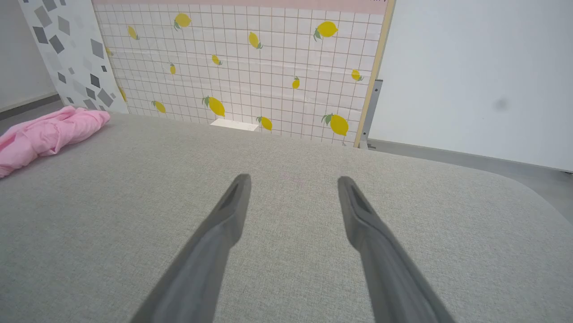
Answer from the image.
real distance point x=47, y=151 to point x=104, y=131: 11 cm
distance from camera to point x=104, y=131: 48 cm
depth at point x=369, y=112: 106 cm
